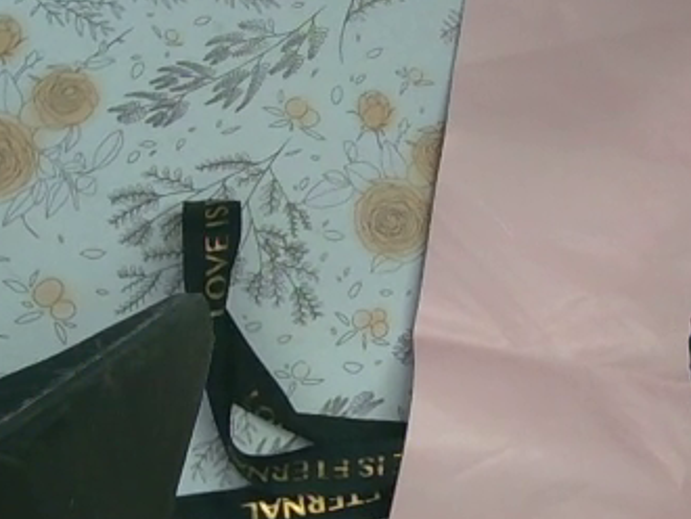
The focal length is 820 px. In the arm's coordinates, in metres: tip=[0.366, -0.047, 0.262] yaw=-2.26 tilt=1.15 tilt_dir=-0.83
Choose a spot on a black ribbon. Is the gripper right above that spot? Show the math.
Black ribbon: pixel (333, 482)
Going straight down, the gripper lands at: (296, 384)
Gap right in the image ≈ 0.015 m
Gap up in the image ≈ -0.041 m
Image right, in the arm's axes = (cos(yaw), sin(yaw)) = (cos(-2.26), sin(-2.26)) = (-0.636, -0.772)
Image up, in the arm's axes = (-sin(yaw), cos(yaw)) = (0.772, -0.636)
Move = gap right · image right + gap up · image up = 0.015 · (-0.636, -0.772) + (-0.041) · (0.772, -0.636) = (-0.041, 0.014) m
Goal = tip + move = (0.366, -0.047) + (-0.041, 0.014) = (0.325, -0.033) m
Distance to move = √((-0.041)² + 0.014²) = 0.043 m
Lined up (within 0.02 m)? 0.043 ≥ 0.02, so no
